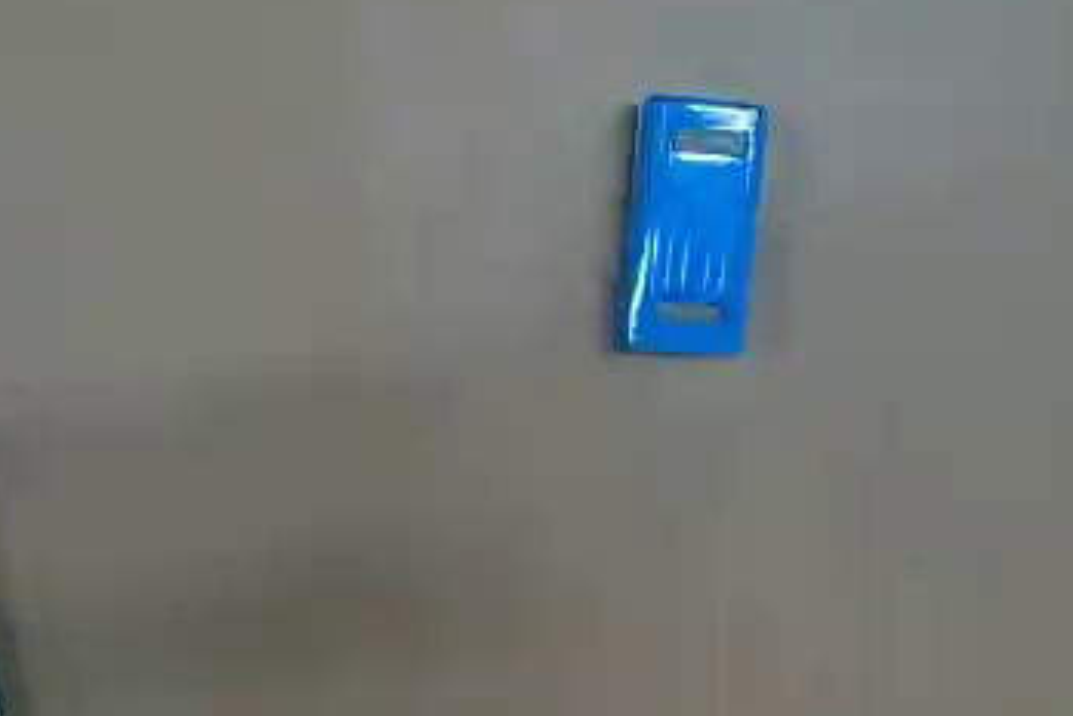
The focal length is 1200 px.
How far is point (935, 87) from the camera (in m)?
0.53
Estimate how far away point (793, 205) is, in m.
0.54
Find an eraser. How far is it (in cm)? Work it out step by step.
Location: (695, 220)
Endpoints: (677, 356), (705, 98)
Apparent size = √((705 - 677)² + (356 - 98)²) = 260 px
True size ≈ 11.0 cm
Distance = focal length × true size / apparent size = 1200 × 11.0 / 260 = 50.8 cm
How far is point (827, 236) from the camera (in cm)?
54.1
